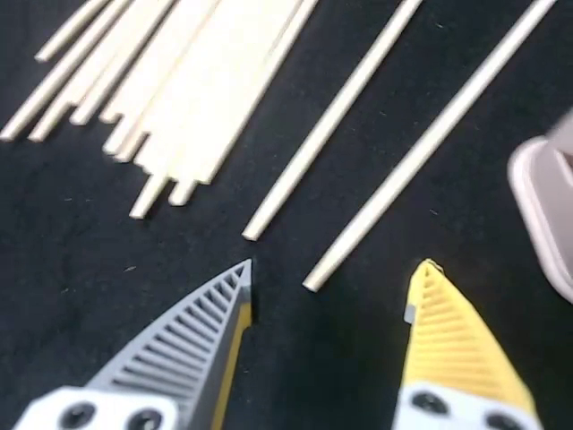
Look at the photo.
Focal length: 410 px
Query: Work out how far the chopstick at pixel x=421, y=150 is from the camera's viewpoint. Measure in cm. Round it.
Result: 17 cm
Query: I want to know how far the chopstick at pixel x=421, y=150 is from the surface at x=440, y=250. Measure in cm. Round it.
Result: 4 cm
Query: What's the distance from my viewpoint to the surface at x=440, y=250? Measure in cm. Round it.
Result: 16 cm
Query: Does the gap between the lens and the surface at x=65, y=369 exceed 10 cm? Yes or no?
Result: yes
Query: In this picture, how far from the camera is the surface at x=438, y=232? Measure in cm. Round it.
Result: 16 cm
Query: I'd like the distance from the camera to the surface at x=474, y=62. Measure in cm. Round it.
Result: 19 cm
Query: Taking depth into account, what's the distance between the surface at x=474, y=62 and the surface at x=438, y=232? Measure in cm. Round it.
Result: 8 cm
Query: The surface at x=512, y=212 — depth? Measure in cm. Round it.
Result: 16 cm
